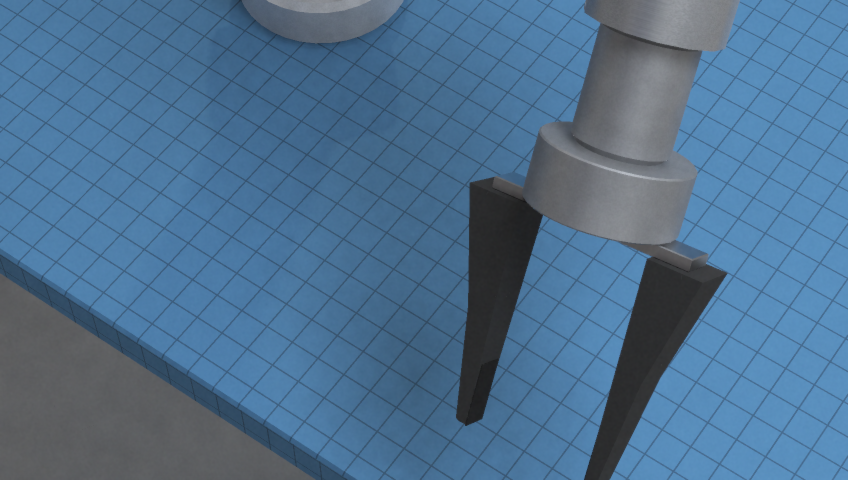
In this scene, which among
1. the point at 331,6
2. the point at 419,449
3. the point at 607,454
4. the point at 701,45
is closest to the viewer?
the point at 701,45

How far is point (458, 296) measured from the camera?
1010 millimetres

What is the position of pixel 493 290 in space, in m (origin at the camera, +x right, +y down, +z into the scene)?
(0.031, 0.022, 0.827)

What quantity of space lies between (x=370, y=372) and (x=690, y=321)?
0.240 meters

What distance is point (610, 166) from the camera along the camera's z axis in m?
0.766

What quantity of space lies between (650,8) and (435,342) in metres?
0.299

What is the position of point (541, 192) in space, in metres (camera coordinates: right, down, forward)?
(0.049, -0.020, 0.782)

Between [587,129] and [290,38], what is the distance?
0.363 meters

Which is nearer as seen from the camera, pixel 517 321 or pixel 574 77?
pixel 517 321

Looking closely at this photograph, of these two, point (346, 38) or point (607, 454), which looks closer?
point (607, 454)

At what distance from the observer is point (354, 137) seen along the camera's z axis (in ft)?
3.506

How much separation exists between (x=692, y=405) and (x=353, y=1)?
1.002 feet

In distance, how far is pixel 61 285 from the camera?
1.015 m

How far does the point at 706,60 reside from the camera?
1.098 meters

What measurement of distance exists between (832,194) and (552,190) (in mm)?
319

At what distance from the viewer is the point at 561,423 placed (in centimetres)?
96.7

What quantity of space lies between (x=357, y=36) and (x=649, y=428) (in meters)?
0.300

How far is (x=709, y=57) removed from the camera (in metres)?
1.099

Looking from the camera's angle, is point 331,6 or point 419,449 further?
point 331,6

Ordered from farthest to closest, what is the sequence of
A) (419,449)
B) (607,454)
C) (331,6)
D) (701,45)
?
(331,6)
(419,449)
(607,454)
(701,45)

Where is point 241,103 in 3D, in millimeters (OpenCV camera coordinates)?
(-105, -79, 1083)

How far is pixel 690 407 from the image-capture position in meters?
0.971

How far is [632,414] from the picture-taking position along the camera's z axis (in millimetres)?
806
